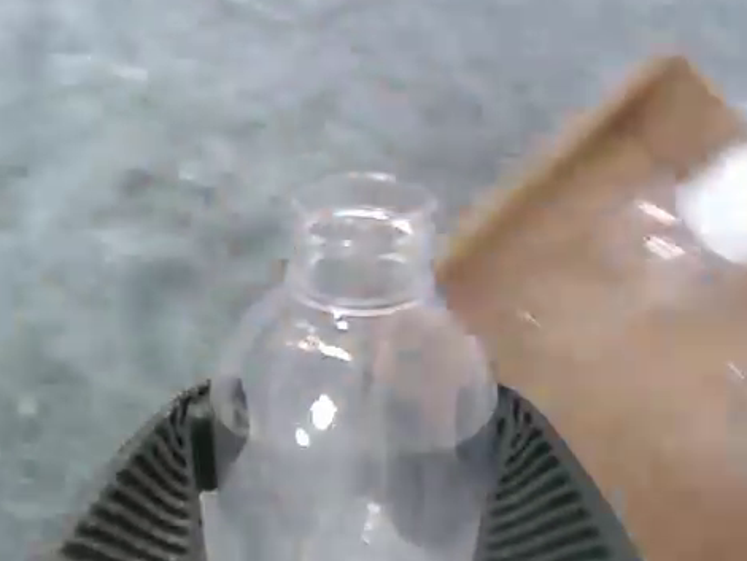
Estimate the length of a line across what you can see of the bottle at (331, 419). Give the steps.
Physical span ≈ 4.6 cm
Endpoints: (217, 417), (492, 423)
Apparent span = √((492 − 217)² + (423 − 417)²) = 275 px
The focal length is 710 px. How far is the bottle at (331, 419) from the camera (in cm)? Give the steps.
Depth = focal length × physical span / apparent span = 710 × 4.6 / 275 = 11.9 cm
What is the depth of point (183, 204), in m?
0.28
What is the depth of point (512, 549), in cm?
9.3
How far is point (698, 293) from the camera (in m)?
0.33
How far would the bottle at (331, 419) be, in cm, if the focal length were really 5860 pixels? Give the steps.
Depth = focal length × physical span / apparent span = 5860 × 4.6 / 275 = 98.0 cm
